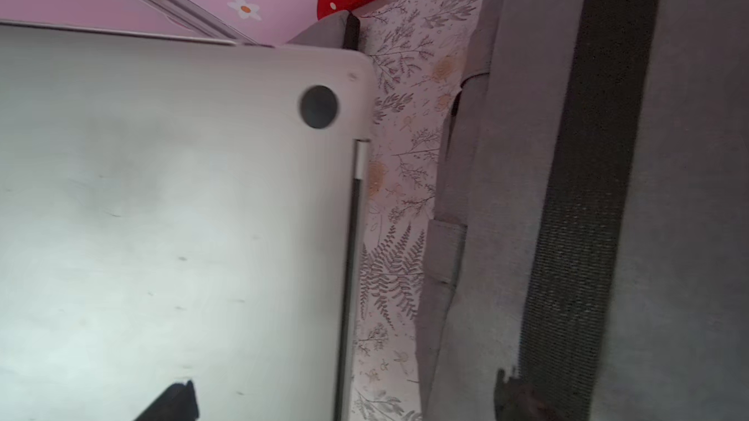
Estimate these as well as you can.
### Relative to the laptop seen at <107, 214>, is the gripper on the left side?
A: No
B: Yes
A

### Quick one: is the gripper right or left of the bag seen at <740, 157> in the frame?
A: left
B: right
A

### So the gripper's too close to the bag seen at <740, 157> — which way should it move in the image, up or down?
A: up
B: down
B

